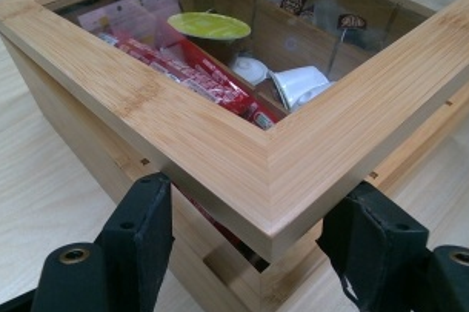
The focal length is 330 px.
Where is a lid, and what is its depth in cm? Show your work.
Location: (206, 25)
Edge pixels: (171, 26), (246, 26)
Apparent span = 246 − 171 = 75 px
Real span ≈ 4.9 cm
Distance = focal length × real span ÷ apparent span = 330 × 4.9 ÷ 75 = 21.6 cm
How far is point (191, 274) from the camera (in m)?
0.149
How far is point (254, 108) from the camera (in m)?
0.163
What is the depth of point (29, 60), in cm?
18.6
